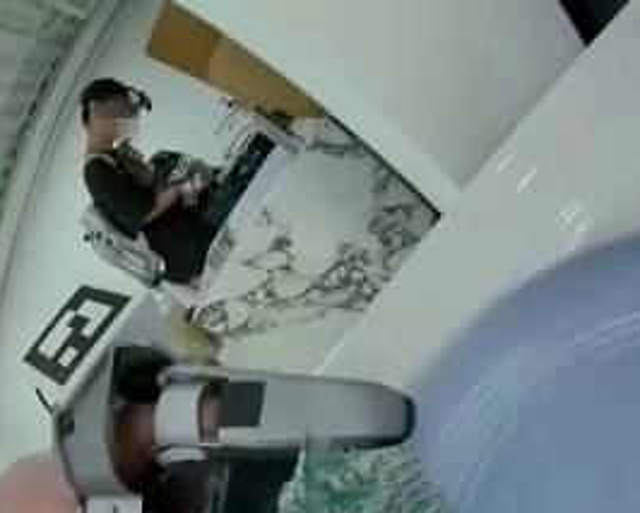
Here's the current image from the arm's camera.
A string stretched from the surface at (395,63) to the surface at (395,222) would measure 15.7 inches.
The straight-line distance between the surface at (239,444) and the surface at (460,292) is 4.8 inches.
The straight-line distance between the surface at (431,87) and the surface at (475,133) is 2.7 inches.
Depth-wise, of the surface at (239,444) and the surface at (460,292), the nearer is the surface at (239,444).
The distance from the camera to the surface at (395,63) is 13.8 inches.
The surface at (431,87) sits 14.1 inches from the camera.
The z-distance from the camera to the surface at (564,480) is 3.5 inches.
